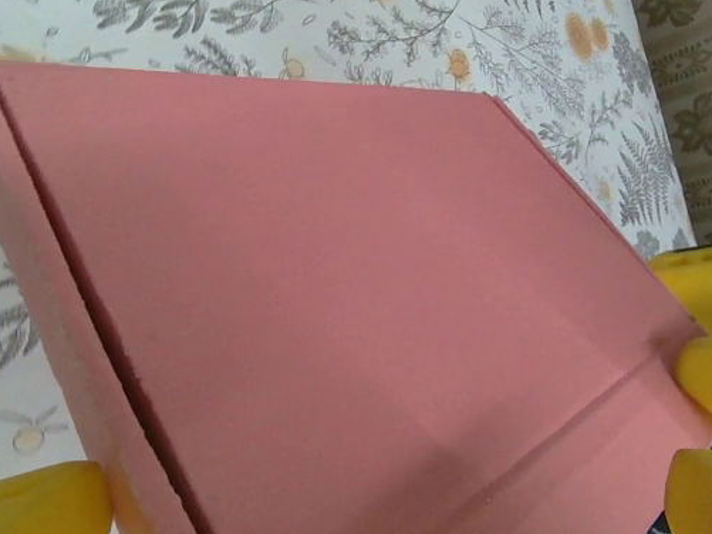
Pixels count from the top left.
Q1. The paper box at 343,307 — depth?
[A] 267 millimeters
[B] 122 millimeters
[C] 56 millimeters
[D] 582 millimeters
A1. [B]

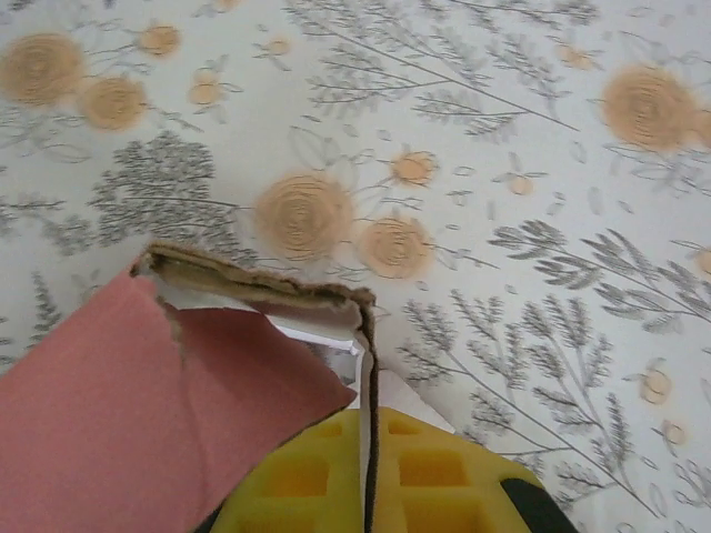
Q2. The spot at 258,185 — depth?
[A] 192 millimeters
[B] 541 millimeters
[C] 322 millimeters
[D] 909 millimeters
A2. [A]

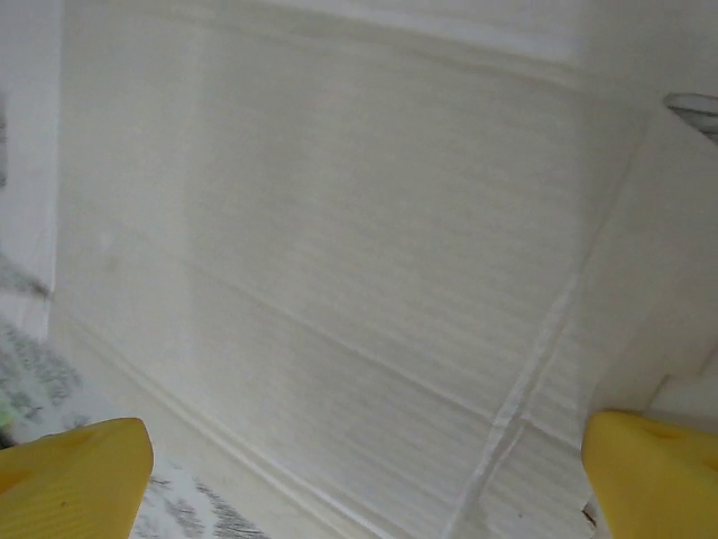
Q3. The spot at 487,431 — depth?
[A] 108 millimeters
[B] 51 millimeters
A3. [A]

